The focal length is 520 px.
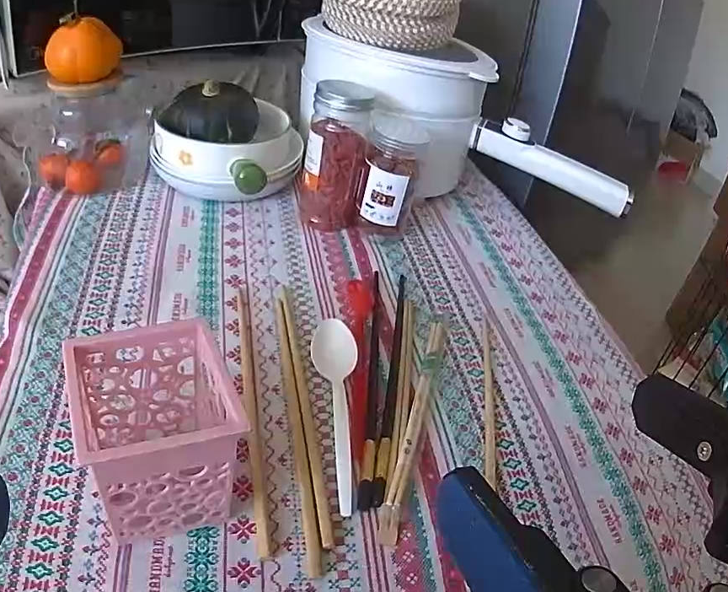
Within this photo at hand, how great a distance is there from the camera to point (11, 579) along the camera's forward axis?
20.3 cm

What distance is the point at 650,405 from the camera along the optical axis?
0.483ft

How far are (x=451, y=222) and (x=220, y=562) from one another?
0.471 metres

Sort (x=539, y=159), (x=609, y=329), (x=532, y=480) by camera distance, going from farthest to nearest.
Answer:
1. (x=539, y=159)
2. (x=609, y=329)
3. (x=532, y=480)

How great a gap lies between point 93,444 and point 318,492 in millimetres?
150

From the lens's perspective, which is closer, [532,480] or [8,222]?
[532,480]

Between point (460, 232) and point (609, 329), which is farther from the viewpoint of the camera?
point (460, 232)

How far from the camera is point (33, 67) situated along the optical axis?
0.466 m

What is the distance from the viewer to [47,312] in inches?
14.27

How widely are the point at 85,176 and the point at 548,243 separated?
2.691ft

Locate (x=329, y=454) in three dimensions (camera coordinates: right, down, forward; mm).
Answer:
(-21, 104, 333)

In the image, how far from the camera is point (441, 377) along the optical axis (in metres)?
0.414

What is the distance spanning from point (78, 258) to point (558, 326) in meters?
0.472

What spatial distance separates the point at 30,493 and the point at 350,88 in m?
0.435

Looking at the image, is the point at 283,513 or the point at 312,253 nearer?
the point at 283,513

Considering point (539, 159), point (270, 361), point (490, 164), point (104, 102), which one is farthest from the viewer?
point (490, 164)

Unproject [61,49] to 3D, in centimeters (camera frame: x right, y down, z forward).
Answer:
(-28.1, -25.4, 40.6)

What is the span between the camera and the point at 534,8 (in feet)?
2.115

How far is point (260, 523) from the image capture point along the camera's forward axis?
0.902 feet

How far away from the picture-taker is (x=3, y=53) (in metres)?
0.439

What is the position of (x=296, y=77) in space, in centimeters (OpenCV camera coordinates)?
(-9.5, -35.7, 78.9)

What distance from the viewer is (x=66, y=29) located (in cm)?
40.2

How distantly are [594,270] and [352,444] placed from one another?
1196mm
